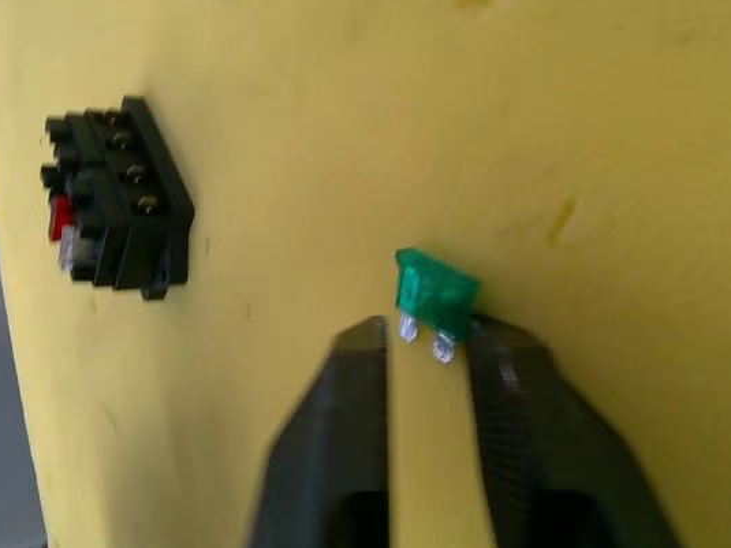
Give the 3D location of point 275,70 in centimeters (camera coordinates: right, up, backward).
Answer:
(-2.3, 5.2, -13.7)

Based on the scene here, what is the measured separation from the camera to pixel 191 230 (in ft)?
0.607

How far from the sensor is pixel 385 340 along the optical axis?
0.288 feet

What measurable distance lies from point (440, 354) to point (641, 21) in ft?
0.207

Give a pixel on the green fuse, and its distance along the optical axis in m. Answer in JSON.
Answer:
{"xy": [432, 287], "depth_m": 0.097}

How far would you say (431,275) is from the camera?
98 millimetres

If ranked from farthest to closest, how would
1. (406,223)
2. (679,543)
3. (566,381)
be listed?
(406,223) > (566,381) > (679,543)

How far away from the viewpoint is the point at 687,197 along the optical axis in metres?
0.068

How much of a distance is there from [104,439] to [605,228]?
11.59 inches

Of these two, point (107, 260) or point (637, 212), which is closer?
point (637, 212)

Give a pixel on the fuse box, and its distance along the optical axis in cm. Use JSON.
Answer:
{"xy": [120, 197], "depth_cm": 18.1}

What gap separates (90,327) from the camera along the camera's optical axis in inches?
11.42

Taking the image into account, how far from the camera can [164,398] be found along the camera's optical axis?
0.710ft

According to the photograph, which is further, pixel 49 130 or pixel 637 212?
pixel 49 130

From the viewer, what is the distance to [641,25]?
70 mm

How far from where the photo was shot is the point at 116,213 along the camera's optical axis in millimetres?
177

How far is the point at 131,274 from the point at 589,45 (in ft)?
0.538

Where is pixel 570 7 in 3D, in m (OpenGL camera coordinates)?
(0.030, 0.039, -0.077)
